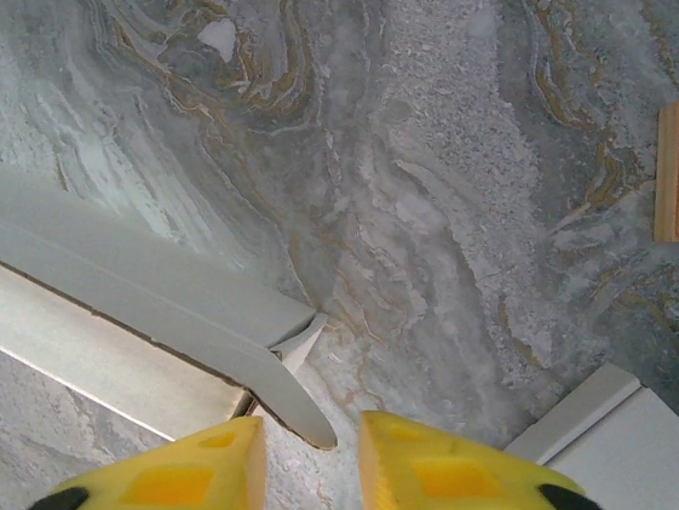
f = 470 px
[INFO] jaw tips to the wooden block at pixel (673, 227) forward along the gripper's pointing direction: 4.6 inches
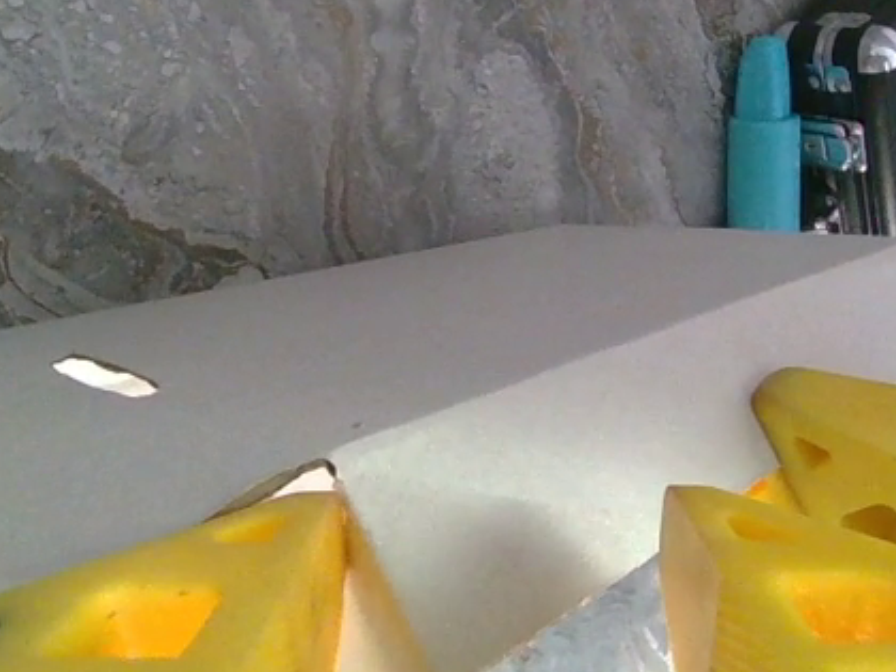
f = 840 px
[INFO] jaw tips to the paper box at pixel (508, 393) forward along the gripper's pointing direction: 1.0 inches
